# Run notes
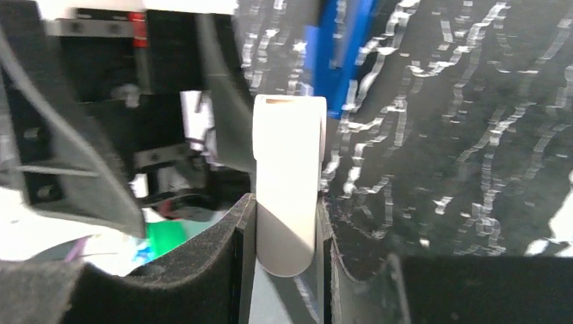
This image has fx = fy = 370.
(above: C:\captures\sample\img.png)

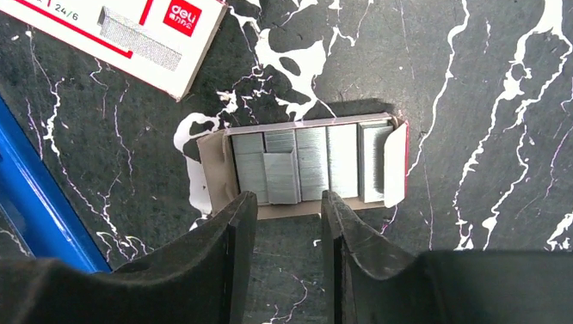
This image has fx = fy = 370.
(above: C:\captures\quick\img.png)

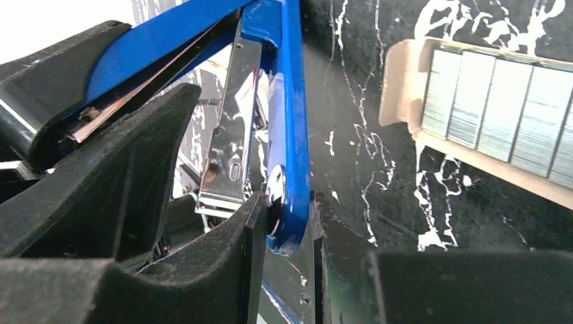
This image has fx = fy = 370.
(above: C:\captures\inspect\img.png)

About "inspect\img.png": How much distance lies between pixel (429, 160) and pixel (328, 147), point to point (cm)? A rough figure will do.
8
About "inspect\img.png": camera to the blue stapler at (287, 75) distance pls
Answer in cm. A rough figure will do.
17
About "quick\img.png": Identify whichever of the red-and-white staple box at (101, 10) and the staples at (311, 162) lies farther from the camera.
staples
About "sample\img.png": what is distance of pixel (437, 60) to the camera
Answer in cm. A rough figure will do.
27
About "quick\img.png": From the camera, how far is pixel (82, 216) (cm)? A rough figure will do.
18
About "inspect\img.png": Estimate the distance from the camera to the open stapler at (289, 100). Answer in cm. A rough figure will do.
16
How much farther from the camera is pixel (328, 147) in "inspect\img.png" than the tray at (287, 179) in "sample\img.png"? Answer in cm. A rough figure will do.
9
